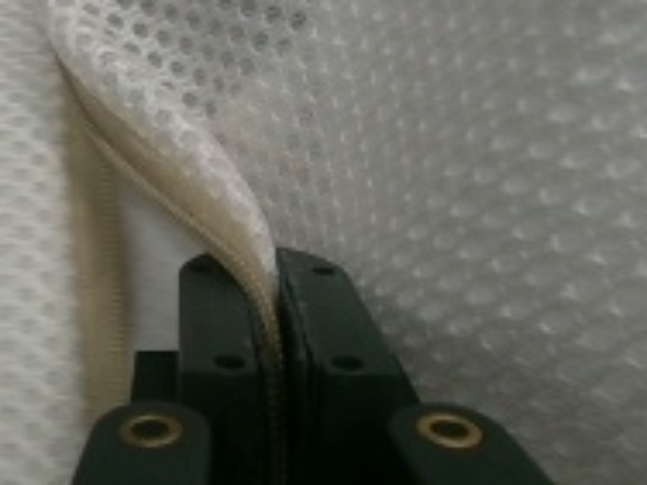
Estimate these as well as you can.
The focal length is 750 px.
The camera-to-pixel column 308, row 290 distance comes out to 9.0 cm.
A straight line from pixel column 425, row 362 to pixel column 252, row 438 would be 2.6 cm long.
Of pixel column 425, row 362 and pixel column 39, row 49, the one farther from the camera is pixel column 39, row 49.
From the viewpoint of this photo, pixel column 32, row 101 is 11.3 cm away.
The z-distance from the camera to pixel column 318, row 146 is 10.4 cm.
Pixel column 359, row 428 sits 7.6 cm from the camera.
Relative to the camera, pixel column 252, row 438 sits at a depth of 7.6 cm.
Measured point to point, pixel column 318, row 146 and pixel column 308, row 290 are 2.4 cm apart.
